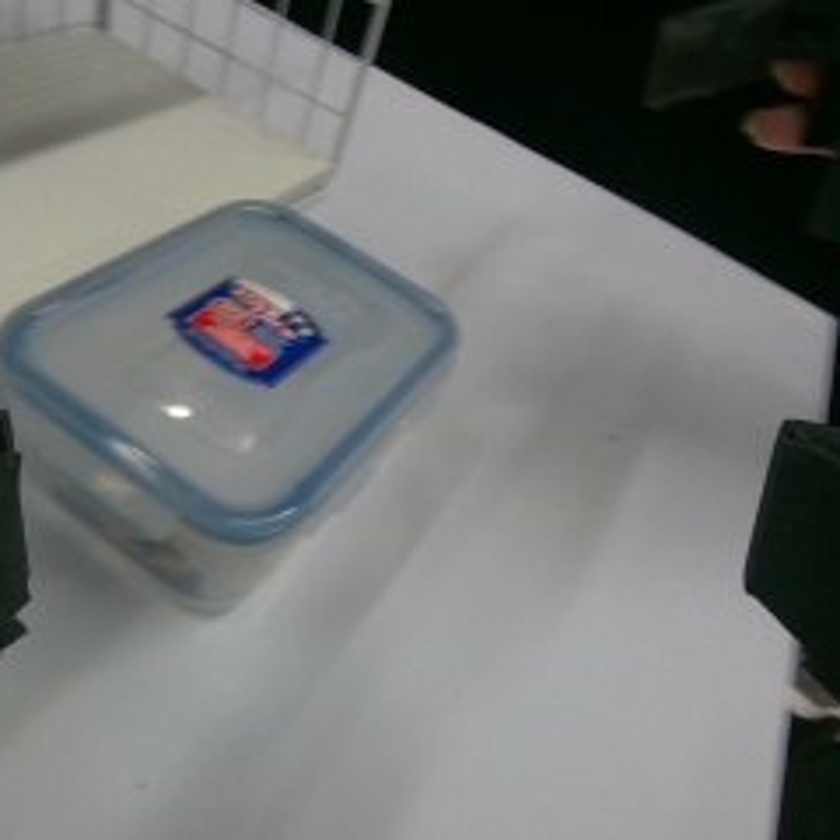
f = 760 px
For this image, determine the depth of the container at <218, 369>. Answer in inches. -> Looks like 7.8 in.
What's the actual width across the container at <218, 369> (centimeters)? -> 9.3 cm
